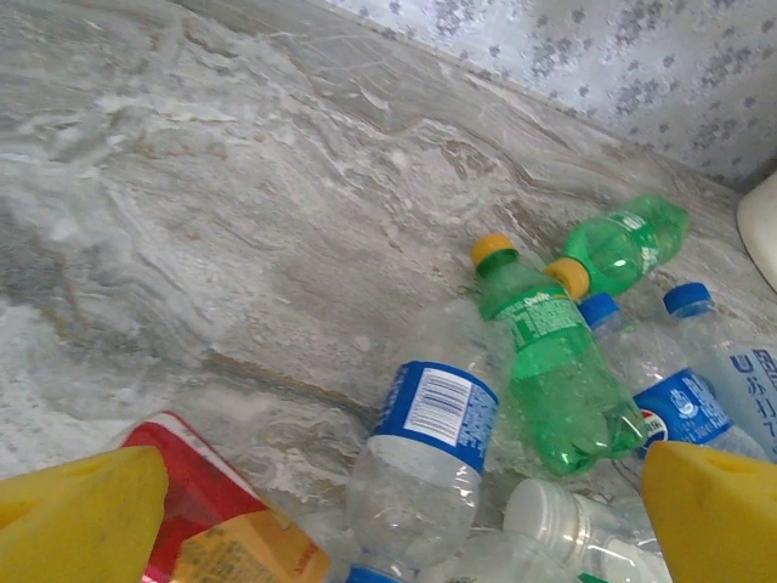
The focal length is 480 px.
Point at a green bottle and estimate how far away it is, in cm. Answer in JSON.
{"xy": [578, 418], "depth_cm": 25.0}
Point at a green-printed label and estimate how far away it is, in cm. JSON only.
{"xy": [640, 230], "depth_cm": 34.7}
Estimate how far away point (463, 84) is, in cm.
48.1
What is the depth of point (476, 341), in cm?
24.3
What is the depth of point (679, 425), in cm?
28.2
